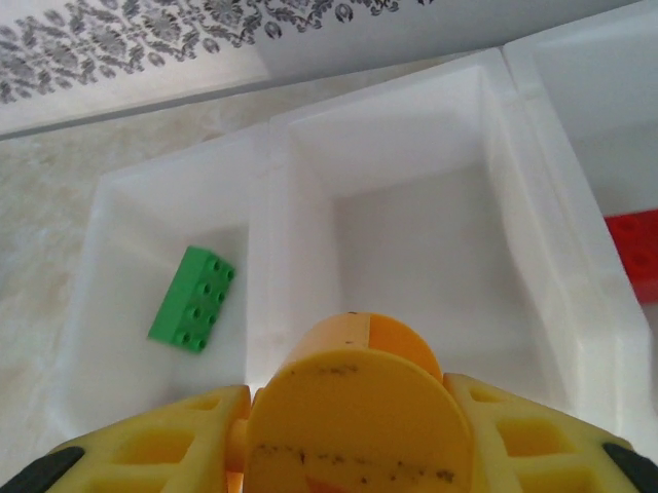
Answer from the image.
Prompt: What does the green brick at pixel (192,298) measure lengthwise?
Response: 6.1 cm

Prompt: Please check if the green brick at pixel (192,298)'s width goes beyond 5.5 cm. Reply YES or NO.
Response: NO

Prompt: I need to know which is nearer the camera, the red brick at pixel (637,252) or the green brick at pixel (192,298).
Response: The red brick

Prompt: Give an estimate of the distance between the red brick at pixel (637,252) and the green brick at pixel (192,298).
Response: 22.9 cm

